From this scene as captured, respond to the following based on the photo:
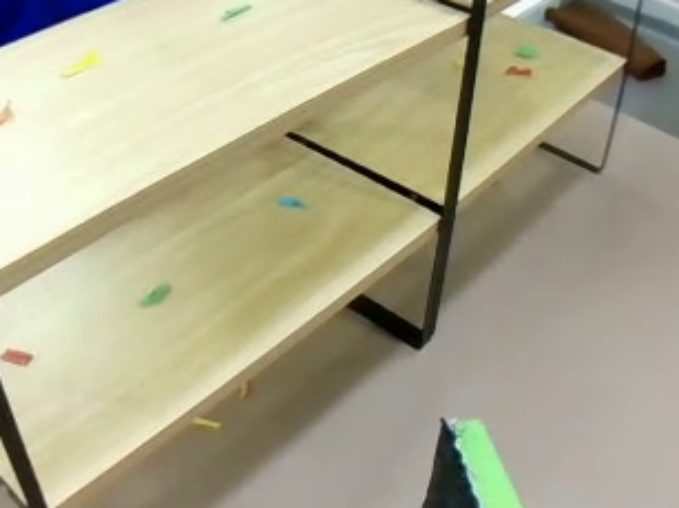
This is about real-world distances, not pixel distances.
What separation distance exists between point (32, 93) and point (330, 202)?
296mm

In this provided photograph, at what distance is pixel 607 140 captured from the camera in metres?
1.076

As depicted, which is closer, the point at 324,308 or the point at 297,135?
the point at 324,308

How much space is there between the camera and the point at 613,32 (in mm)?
2814

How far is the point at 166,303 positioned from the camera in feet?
1.872

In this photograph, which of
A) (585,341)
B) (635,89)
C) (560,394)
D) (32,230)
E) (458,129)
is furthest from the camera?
(635,89)

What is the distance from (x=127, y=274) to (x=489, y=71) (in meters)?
0.477

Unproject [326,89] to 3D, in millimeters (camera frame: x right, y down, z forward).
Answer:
(-6, -94, 454)

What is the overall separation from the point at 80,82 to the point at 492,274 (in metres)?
0.533

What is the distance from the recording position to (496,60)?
87.9 centimetres

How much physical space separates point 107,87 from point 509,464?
0.458m

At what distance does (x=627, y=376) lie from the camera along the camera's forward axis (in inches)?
29.78

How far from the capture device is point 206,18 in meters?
0.521

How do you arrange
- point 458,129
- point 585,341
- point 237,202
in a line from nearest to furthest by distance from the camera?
1. point 458,129
2. point 237,202
3. point 585,341

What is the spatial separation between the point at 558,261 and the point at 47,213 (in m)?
0.650

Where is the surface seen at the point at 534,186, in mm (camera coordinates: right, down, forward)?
(244, -83, 983)

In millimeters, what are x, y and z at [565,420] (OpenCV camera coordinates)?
(211, 152, 713)

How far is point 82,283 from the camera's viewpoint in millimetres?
582

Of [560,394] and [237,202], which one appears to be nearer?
[237,202]

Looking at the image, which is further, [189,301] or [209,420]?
[209,420]

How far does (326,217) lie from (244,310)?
12.6 cm

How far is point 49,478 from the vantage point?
44.9 centimetres

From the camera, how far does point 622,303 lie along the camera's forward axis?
0.834 meters
